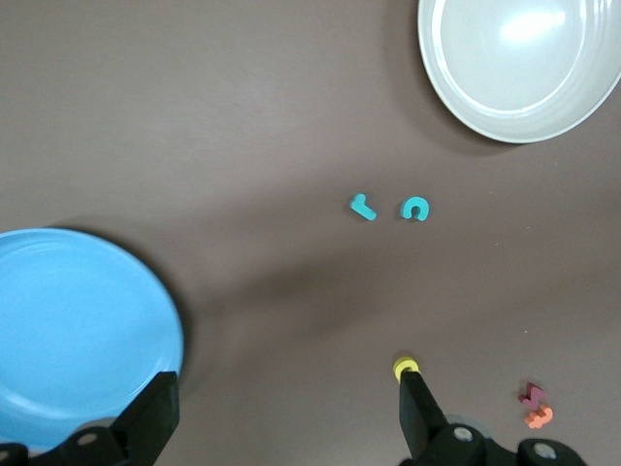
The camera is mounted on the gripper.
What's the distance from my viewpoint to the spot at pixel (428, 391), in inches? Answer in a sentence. The spot at pixel (428, 391) sits about 5.2 in away.
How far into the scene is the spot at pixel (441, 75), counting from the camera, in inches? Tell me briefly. Maybe 12.6 in.
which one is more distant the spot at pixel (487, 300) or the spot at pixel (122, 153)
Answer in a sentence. I think the spot at pixel (487, 300).
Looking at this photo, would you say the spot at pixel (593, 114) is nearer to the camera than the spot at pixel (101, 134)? Nope
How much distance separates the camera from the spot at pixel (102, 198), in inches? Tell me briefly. Roughly 12.3 in from the viewpoint.
